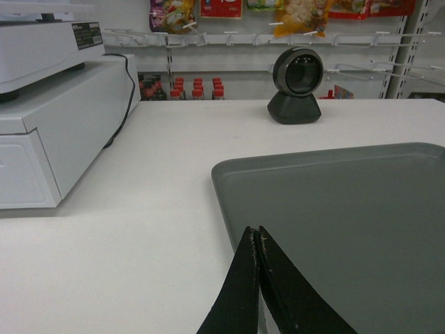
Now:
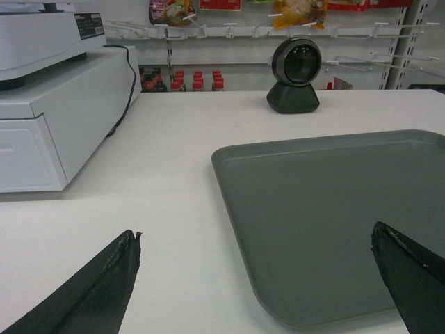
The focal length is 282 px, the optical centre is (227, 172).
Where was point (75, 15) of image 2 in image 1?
[72, 25]
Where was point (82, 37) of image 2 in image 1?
[79, 47]
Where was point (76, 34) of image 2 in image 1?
[73, 44]
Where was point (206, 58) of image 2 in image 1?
[206, 66]
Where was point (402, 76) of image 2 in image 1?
[403, 84]
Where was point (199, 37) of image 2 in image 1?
[199, 45]
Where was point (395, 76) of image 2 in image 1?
[395, 84]
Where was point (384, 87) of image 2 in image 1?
[385, 95]
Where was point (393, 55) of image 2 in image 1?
[394, 63]
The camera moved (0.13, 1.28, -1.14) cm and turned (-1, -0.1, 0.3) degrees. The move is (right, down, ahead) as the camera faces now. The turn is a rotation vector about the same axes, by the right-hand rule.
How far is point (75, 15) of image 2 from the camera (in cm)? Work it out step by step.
In image 1: (72, 25)
Lens distortion: small
Without the rotation = (72, 25) rotated by (1, 0.1, -0.3) degrees = (70, 20)
Parallax in x = 70 - 75 = -5 px, too small to triangulate
Depth ~ 37.3 cm
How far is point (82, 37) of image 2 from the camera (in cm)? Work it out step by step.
In image 1: (79, 47)
Lens distortion: small
Without the rotation = (79, 47) rotated by (1, 0.1, -0.3) degrees = (78, 42)
Parallax in y = 42 - 37 = 5 px, too small to triangulate
Depth ~ 39.1 cm
